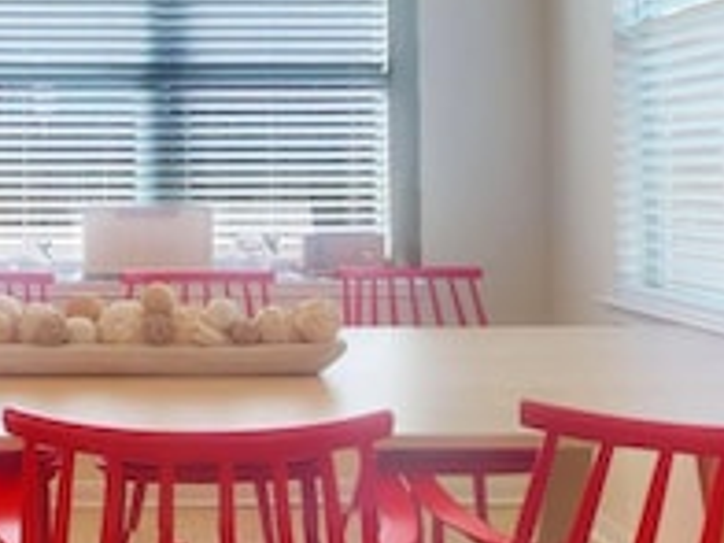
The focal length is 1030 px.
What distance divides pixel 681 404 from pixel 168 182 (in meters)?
2.25

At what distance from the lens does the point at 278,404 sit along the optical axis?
1.48m

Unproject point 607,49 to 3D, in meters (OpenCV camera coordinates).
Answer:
(0.66, -0.63, 3.01)

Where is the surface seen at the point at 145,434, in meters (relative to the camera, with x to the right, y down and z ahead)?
(-0.22, 0.16, 1.01)

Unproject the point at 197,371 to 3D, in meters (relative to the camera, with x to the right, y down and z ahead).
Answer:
(-0.27, 0.16, 1.63)

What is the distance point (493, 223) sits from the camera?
11.2 feet

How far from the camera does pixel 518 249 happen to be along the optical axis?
345cm

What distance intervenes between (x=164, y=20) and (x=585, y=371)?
2.18m

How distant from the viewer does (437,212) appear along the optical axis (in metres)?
3.39

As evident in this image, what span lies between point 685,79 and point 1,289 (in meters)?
1.81

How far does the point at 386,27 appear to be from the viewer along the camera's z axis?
11.7 feet

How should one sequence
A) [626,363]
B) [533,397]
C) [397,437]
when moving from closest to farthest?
[397,437], [533,397], [626,363]

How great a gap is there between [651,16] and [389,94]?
3.32ft

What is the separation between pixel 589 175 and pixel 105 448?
7.77ft

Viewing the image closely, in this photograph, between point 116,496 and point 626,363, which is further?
point 626,363

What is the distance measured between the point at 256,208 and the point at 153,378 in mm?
1970

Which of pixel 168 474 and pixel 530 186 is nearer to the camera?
pixel 168 474

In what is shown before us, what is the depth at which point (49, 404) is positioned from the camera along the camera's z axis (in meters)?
1.40

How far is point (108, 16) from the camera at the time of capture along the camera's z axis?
3377mm

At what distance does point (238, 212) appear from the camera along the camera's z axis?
3.53 metres

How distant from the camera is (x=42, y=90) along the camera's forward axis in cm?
334

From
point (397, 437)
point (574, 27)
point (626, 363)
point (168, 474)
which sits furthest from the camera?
point (574, 27)

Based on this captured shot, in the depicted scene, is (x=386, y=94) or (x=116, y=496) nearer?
(x=116, y=496)
